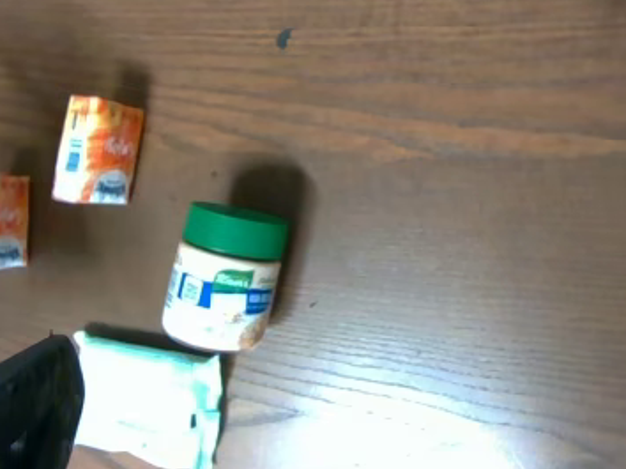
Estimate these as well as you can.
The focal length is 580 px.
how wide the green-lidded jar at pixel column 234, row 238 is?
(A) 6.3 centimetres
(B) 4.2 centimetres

A

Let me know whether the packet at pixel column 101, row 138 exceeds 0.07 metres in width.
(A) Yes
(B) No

B

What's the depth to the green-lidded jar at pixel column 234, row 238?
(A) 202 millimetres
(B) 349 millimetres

B

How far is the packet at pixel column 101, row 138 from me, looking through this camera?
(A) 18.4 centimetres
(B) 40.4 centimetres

B

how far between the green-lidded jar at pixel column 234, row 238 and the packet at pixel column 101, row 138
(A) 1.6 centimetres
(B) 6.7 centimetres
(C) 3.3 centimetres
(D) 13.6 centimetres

D

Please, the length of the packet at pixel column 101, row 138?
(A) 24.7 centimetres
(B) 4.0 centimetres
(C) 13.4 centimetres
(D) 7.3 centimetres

D

